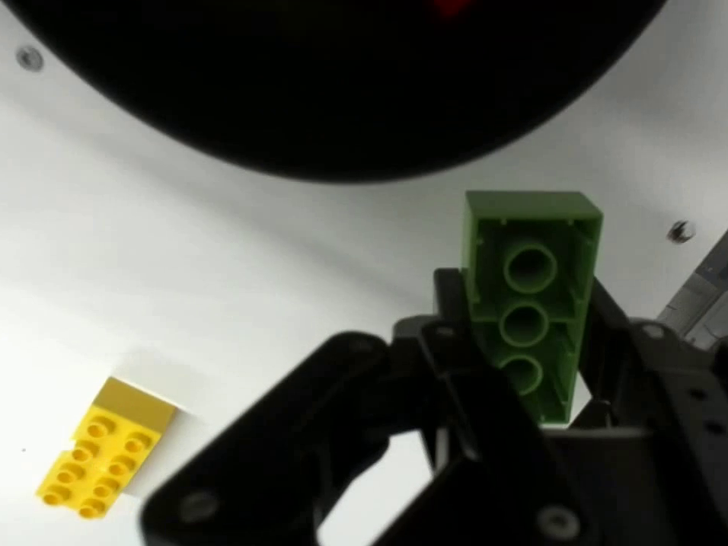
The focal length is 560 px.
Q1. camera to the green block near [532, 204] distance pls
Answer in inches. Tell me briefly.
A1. It's roughly 6 inches from the lens.

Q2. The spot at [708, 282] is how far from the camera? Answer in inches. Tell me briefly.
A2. The depth is 33 inches.

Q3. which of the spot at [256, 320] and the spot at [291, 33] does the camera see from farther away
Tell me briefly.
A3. My answer is the spot at [256, 320].

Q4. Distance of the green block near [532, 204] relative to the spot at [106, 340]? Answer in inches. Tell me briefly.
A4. It comes to 8 inches.

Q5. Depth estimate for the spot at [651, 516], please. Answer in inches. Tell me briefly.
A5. Its depth is about 3 inches.

